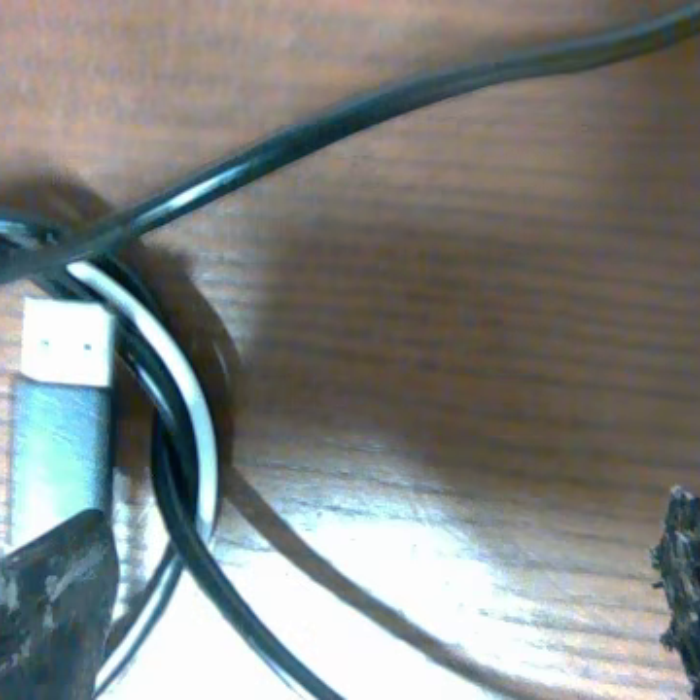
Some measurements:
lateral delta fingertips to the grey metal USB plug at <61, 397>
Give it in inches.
Roughly 2.2 in left.
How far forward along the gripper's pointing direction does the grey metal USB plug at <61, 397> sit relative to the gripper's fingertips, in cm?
2.4 cm along the approach axis.
